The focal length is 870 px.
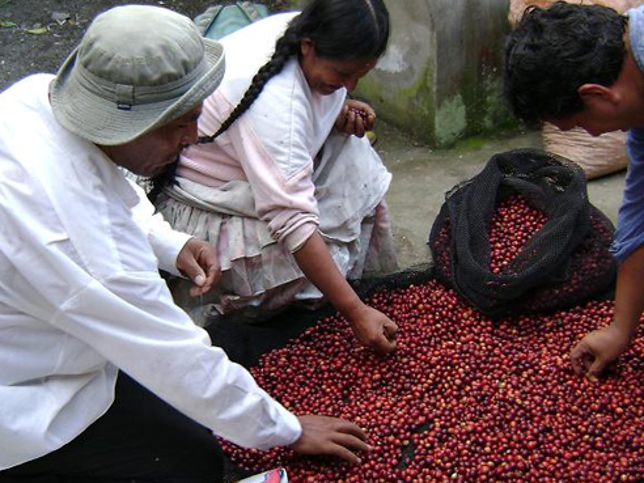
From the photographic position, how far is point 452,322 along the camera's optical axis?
295 centimetres

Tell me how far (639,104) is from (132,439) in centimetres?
149

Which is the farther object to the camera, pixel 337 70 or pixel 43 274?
pixel 337 70

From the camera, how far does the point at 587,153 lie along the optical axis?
390 cm

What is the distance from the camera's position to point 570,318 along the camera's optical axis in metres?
2.88

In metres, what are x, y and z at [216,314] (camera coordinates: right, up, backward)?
(-0.37, -0.26, -3.04)

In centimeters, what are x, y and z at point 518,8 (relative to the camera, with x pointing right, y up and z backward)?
(90, 107, -395)

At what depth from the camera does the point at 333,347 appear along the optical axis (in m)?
2.88

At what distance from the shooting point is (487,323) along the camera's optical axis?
9.58ft

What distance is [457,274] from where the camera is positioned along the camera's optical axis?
303 centimetres

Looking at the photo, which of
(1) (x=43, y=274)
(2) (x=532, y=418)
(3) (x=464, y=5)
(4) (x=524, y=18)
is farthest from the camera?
(3) (x=464, y=5)

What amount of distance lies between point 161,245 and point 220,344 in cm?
50

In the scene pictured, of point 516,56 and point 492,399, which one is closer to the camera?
point 516,56

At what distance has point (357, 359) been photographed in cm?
282

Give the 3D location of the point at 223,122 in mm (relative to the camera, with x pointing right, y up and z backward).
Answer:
(-309, 372, -2713)

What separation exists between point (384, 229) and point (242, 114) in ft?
2.82

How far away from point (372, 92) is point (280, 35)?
6.77 ft

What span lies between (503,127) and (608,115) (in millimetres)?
2564

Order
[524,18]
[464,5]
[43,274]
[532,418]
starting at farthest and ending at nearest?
[464,5], [532,418], [524,18], [43,274]

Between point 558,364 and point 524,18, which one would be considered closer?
point 524,18

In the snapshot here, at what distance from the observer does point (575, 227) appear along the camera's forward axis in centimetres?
295

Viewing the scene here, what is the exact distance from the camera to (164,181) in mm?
2981

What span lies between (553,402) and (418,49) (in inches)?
88.9
